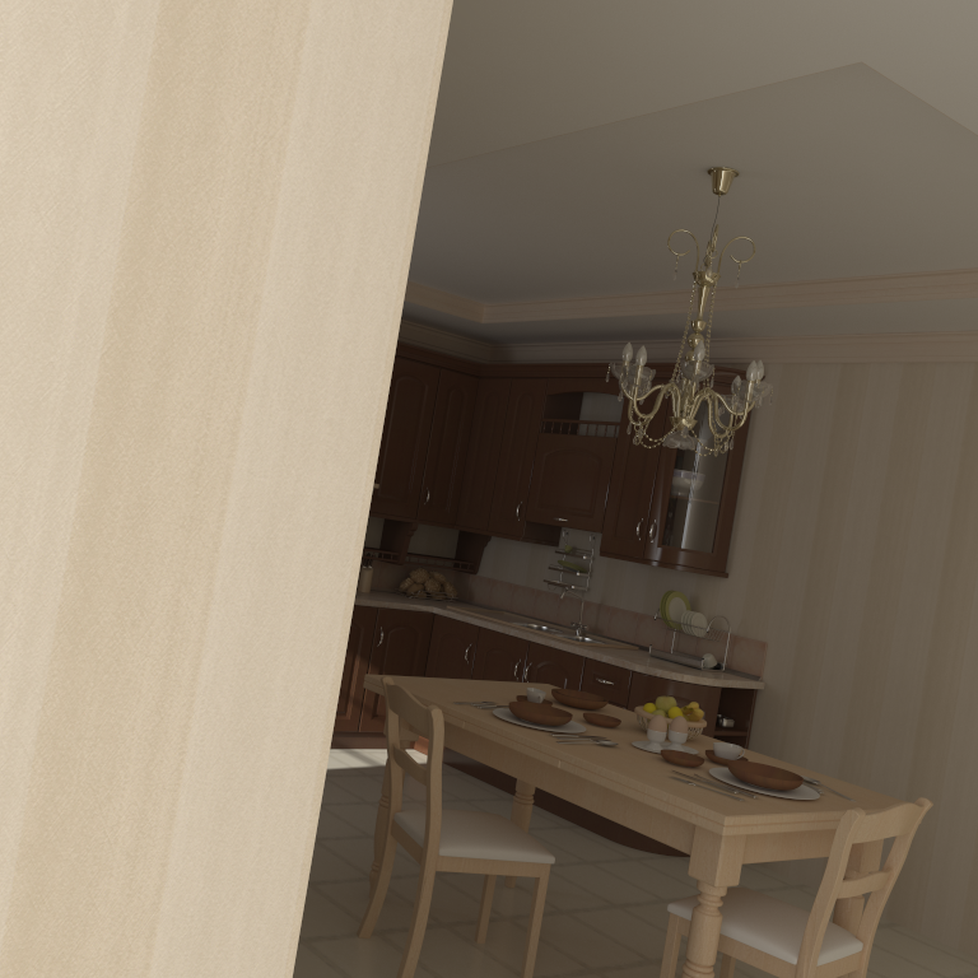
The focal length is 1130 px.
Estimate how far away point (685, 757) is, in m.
3.28
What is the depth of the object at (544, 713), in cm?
358.8
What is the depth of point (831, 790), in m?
3.26
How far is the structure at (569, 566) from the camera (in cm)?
643.2
